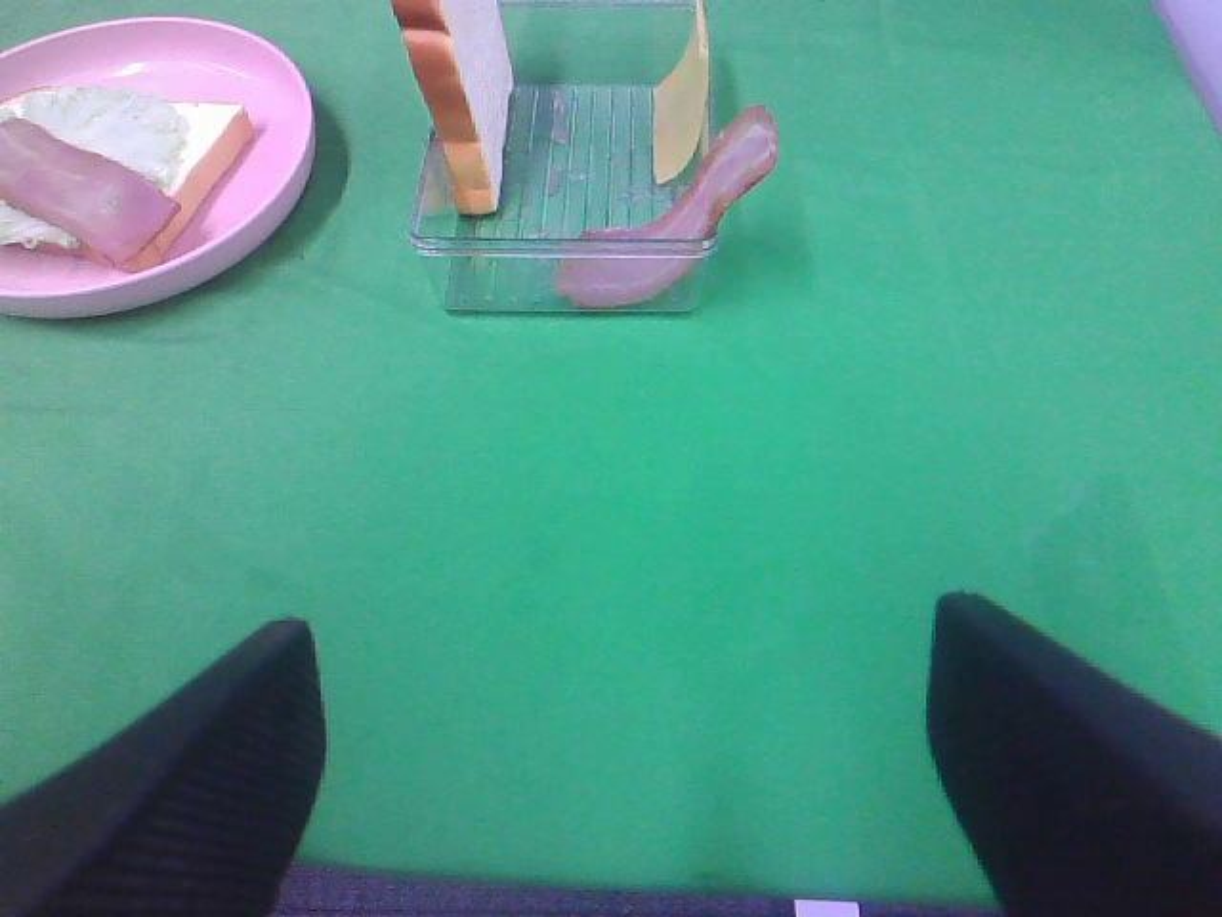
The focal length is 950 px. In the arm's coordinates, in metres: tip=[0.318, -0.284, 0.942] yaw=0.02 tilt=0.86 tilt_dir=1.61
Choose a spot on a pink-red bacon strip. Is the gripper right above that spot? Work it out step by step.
Pink-red bacon strip: at (62, 182)
Spot straight below the gripper: (612, 841)
Gap right in the picture ~ -0.248 m
Gap up in the picture ~ 0.277 m
Picture right, in the arm's axes = (cos(yaw), sin(yaw)) = (cos(0.02), sin(0.02)) = (1.000, 0.020)
Picture up, in the arm's axes = (-sin(yaw), cos(yaw)) = (-0.020, 1.000)
Move = gap right * picture right + gap up * picture up = -0.248 * (1.000, 0.020) + 0.277 * (-0.020, 1.000) = (-0.254, 0.272) m
Target = tip + move = (0.318, -0.284) + (-0.254, 0.272) = (0.064, -0.012) m
Distance to move = sqrt((-0.254)**2 + 0.272**2) = 0.372 m
Lined up (within 0.02 m)? 0.372 >= 0.02, so no
